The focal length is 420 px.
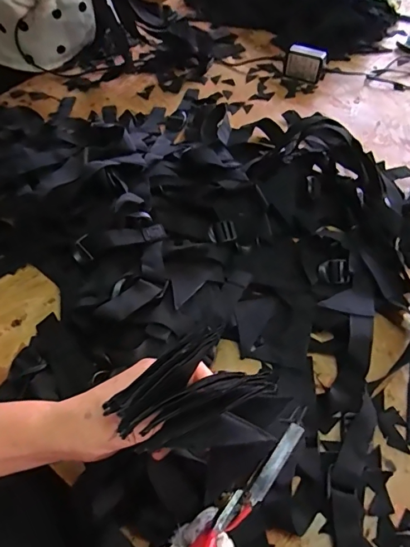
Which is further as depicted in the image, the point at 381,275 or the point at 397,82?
the point at 397,82

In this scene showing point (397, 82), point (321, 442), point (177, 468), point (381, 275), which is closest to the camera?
point (177, 468)

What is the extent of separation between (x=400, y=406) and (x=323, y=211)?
265mm

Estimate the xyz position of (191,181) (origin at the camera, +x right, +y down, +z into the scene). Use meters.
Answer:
(-0.019, -0.126, 0.581)

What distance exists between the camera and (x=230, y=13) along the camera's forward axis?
2.966ft

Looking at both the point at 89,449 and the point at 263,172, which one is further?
the point at 263,172

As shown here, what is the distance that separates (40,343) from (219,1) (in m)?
0.83

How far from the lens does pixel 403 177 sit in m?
0.60

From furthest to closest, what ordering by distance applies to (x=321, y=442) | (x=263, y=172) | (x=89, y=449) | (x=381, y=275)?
(x=263, y=172) → (x=381, y=275) → (x=321, y=442) → (x=89, y=449)

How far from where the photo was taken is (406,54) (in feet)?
2.72

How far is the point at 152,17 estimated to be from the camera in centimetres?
73.0

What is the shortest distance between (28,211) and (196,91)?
1.295 feet

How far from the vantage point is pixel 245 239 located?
0.54 m

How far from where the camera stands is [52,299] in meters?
0.53

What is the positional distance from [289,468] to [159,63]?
2.425 feet

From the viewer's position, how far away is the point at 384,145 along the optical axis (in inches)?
26.63

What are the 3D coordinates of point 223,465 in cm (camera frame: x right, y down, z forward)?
(1.4, 14.0, 30.8)

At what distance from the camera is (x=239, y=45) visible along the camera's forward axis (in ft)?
2.83

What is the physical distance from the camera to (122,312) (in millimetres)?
439

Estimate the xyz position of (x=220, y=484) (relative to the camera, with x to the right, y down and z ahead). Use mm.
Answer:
(11, 151, 305)

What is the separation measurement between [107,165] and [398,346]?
1.358ft

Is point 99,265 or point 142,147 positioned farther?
point 142,147

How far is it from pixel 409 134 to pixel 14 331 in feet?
2.16
